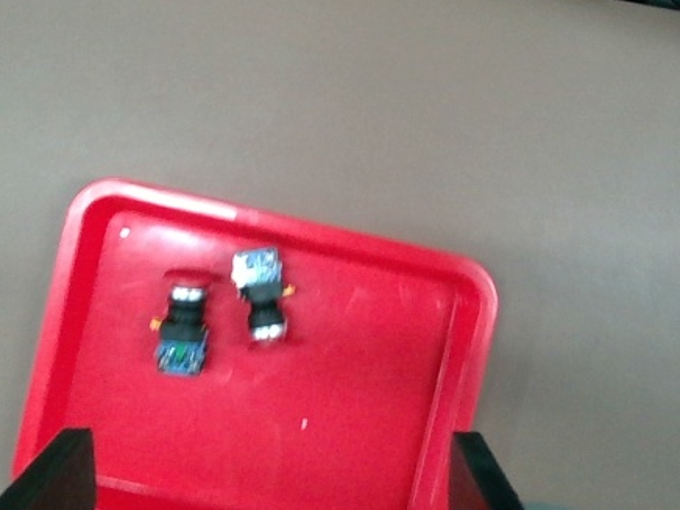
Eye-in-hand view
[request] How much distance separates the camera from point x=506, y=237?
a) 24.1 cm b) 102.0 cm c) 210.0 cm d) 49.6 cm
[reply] d
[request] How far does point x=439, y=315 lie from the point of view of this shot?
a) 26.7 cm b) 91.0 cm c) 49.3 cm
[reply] c
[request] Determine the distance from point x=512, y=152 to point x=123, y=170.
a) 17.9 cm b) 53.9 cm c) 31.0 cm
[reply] c
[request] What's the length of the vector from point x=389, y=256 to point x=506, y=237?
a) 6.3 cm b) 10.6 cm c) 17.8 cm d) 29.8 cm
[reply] b
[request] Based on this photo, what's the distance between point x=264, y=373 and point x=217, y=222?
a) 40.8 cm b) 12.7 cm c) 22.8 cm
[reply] b
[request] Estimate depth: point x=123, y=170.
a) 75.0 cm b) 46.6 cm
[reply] b
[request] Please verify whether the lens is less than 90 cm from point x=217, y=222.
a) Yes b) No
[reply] a
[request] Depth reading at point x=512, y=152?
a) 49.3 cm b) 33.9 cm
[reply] a
